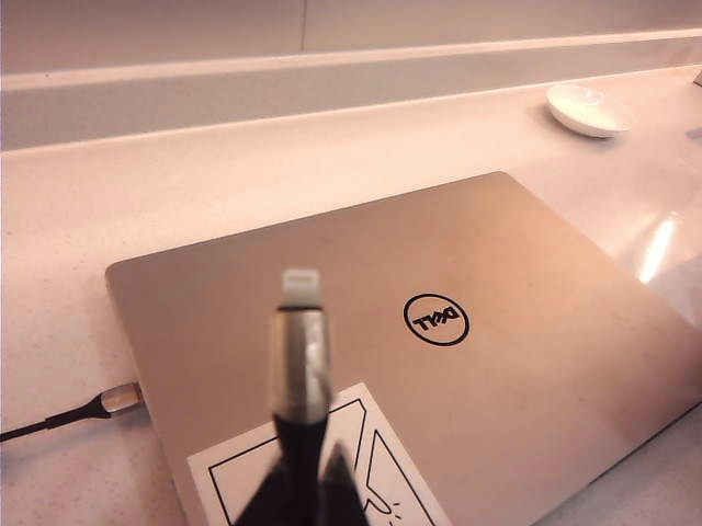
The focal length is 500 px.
Q: What's nearer the camera in this picture, point (441, 158) or point (506, 81)? Reply in plain English.
A: Point (441, 158) is closest.
Q: What's nearer the camera in this picture, point (89, 412) or point (478, 197)? Reply in plain English.
A: Point (89, 412) is closest.
Q: What's nearer the camera in this picture, point (346, 109) or point (38, 25)? Reply in plain English.
A: Point (38, 25) is closest.
Q: What's the range from the camera to point (545, 44), in cm? Reply in plain English.
A: About 60.8 cm.
Q: Calculate the distance from point (441, 158) to point (545, 44). (in cm) Reply in plain English.
A: Roughly 26.0 cm in a straight line.
Q: Please give distance of point (89, 412) from point (346, 109). (in cm) Reply in plain English.
A: I'd say 37.5 cm.
